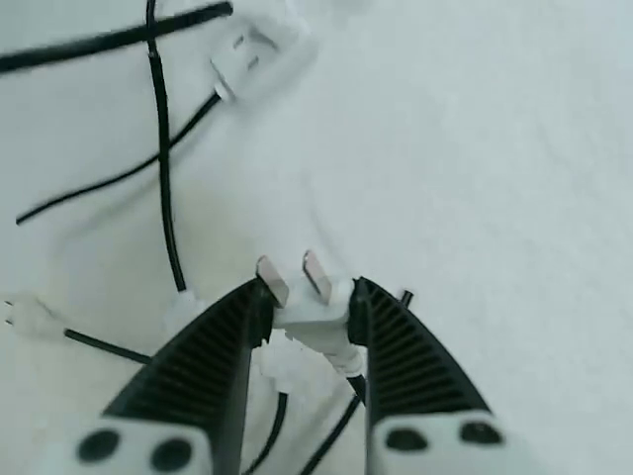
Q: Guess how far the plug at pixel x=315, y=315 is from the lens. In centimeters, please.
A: 12.6
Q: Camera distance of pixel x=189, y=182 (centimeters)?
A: 25.3
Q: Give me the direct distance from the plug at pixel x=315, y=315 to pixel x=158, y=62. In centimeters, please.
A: 18.8
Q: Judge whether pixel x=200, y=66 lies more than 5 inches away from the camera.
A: yes
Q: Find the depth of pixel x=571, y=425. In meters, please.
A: 0.214
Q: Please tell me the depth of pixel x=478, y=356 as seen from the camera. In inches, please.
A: 8.7
